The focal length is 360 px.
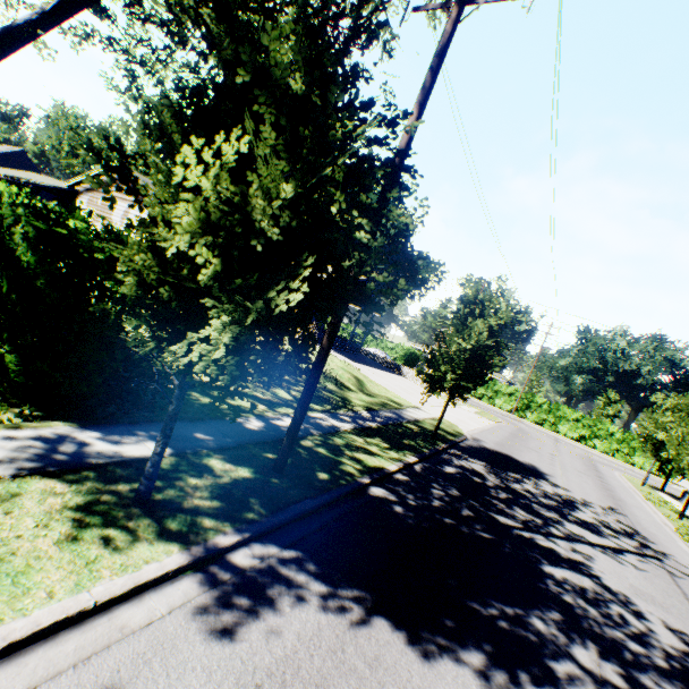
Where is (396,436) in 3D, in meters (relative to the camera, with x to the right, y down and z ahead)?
(1.82, 3.28, 12.80)

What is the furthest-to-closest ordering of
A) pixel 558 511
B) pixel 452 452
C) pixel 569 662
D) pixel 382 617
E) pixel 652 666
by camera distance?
pixel 452 452, pixel 558 511, pixel 652 666, pixel 569 662, pixel 382 617

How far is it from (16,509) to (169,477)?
1817mm

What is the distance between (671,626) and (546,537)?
2514mm

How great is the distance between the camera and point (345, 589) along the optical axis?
4.65m

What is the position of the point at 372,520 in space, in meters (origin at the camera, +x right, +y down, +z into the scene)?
(0.51, 3.26, 6.66)

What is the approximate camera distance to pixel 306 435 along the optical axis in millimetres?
9397

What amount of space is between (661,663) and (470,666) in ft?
13.4

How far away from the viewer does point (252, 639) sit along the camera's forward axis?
3.49m

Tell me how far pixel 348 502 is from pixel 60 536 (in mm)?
4631

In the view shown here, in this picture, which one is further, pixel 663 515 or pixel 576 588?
pixel 663 515

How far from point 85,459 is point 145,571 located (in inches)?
87.2

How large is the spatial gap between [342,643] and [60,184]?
56.7 metres

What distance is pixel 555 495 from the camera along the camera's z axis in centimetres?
1382

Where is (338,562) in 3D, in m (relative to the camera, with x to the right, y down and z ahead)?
(-0.09, 3.12, 5.13)

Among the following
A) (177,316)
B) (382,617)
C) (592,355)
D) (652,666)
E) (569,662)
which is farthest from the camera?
(592,355)

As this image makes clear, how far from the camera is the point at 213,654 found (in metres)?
3.21

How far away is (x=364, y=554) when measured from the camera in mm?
5547

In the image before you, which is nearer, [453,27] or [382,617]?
[382,617]

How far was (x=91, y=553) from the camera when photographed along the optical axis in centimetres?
358

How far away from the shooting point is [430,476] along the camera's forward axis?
10393 millimetres

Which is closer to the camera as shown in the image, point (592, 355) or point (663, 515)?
point (663, 515)

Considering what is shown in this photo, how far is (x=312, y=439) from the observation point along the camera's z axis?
929cm
